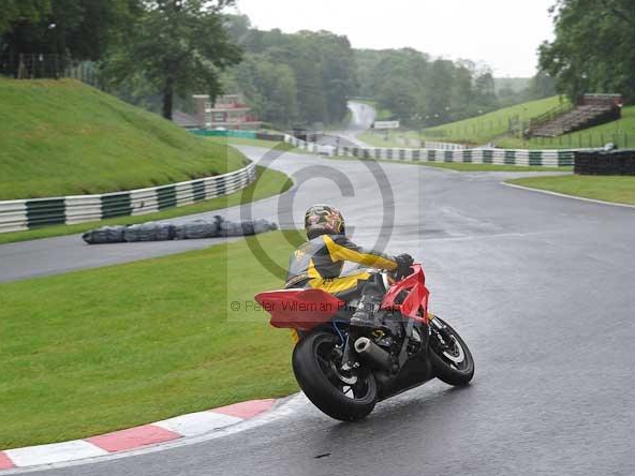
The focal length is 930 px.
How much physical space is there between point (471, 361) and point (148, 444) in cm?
294

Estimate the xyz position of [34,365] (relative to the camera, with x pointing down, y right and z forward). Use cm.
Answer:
(139, -309, 1019)

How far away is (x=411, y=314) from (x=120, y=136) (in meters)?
42.5

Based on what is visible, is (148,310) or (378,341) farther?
(148,310)

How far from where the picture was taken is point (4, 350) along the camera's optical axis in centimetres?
1101

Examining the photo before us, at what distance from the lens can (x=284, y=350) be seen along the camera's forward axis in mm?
9799

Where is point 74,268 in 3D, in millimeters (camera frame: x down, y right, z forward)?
(612, -4866, 18647)

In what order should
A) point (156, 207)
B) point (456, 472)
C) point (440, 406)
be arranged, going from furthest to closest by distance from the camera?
1. point (156, 207)
2. point (440, 406)
3. point (456, 472)

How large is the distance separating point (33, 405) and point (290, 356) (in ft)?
8.29

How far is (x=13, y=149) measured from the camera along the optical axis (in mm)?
37748

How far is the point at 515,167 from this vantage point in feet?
175

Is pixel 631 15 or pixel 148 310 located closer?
pixel 148 310

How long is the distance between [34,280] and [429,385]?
10488mm

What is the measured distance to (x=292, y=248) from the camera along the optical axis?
66.6 feet

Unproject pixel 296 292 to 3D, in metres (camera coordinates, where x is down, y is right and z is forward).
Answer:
(0.40, -0.15, 6.87)

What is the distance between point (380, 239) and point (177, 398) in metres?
12.6

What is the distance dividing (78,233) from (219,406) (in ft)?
69.5

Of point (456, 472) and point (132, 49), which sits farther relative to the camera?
point (132, 49)

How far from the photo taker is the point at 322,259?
7.49 meters

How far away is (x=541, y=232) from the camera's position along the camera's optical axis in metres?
20.0

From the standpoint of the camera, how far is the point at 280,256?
18.8m

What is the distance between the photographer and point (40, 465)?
6340 mm

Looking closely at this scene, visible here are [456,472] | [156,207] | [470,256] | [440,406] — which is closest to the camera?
[456,472]
